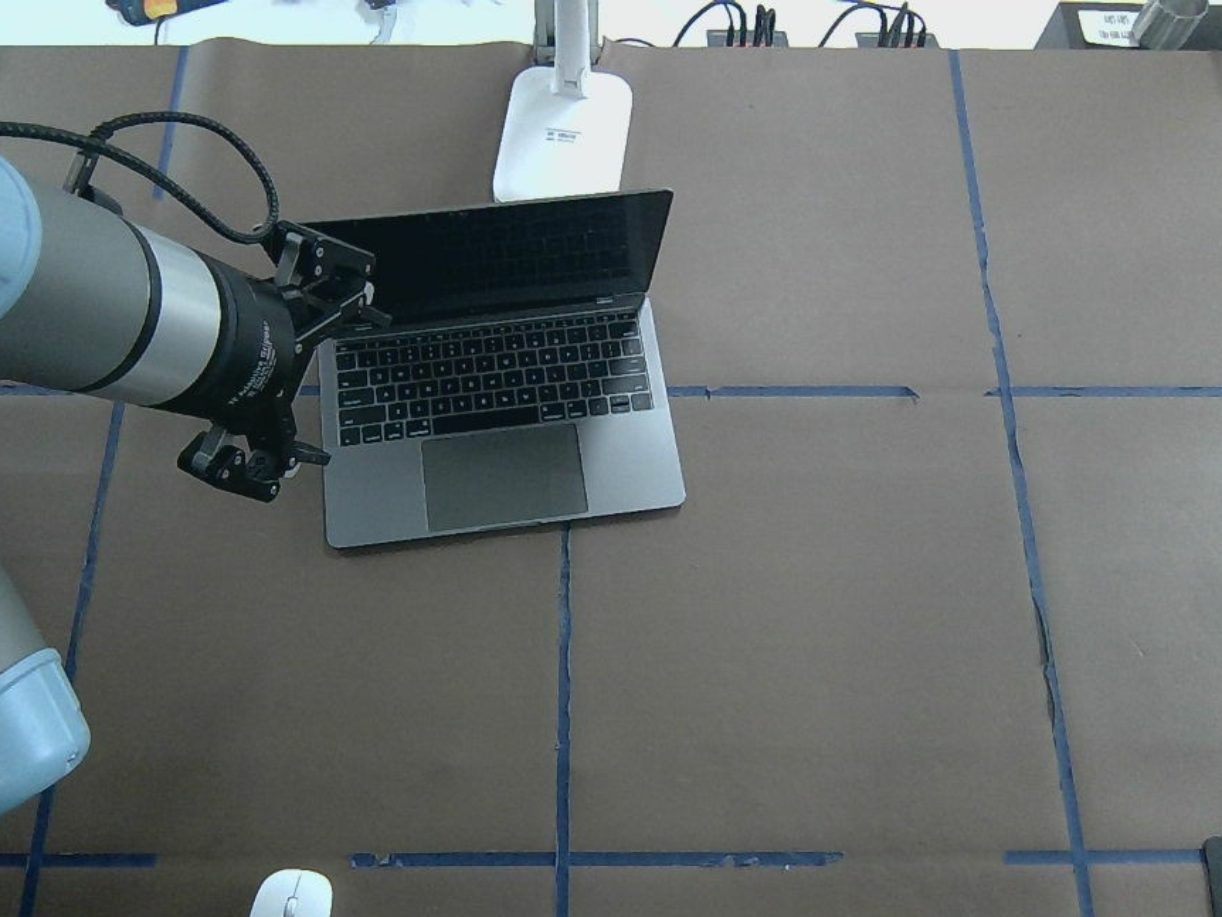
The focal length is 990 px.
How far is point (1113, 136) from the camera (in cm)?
100.2
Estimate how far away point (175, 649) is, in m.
0.815
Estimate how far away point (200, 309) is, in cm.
41.9
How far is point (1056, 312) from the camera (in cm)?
92.9
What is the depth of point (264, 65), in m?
1.025
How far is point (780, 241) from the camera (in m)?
0.960
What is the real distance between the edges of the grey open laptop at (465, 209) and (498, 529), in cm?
30.6
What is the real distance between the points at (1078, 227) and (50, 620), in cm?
100.4
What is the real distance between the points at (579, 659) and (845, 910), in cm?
27.7
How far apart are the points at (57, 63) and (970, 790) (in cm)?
112.1
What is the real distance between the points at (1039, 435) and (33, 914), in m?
0.908
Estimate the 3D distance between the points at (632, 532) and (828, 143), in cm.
45.9
